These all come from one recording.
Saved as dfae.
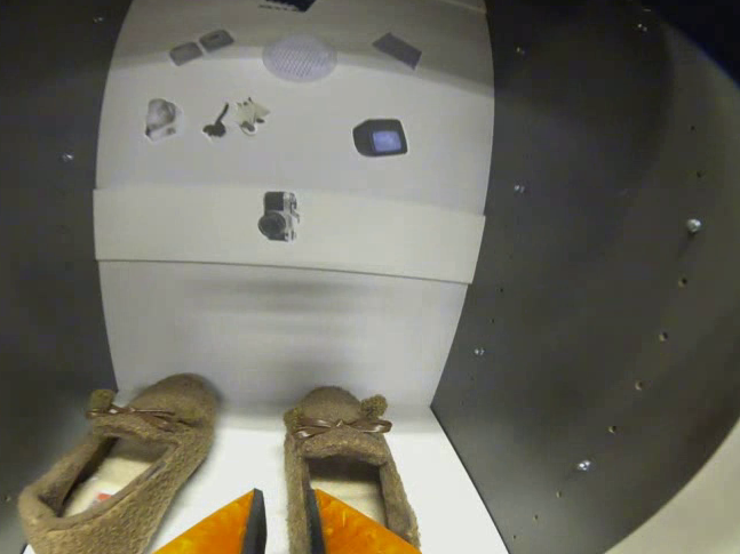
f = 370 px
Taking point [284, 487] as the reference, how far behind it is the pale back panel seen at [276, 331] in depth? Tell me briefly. 87 millimetres.
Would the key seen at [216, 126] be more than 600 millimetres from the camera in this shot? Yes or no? No.
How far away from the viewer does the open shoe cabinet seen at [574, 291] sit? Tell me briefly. 209 millimetres, roughly.
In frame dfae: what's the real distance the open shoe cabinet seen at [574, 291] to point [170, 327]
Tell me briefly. approx 318 millimetres
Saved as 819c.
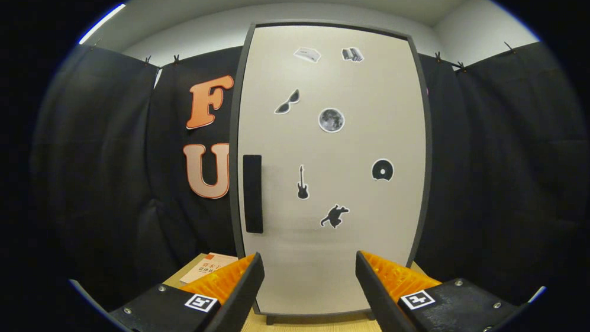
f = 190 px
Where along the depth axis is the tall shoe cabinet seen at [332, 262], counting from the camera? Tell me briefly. About 266 millimetres from the camera.
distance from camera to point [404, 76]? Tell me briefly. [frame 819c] Roughly 244 millimetres from the viewpoint.
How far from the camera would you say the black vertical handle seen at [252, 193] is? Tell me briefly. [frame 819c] 262 millimetres, roughly.
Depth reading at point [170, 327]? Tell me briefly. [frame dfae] Close to 295 millimetres.
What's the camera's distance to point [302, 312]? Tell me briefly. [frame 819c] I'd say 275 millimetres.
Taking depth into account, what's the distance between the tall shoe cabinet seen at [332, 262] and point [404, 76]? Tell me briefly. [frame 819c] It's about 361 millimetres.
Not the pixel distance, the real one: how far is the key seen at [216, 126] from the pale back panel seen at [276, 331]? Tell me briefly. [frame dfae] Close to 212 millimetres.
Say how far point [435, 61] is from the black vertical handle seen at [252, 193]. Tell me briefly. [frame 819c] About 1179 millimetres apart.
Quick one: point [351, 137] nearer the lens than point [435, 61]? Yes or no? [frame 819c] Yes.
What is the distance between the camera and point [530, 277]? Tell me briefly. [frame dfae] Approximately 258 millimetres.
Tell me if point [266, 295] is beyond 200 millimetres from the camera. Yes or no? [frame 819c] Yes.
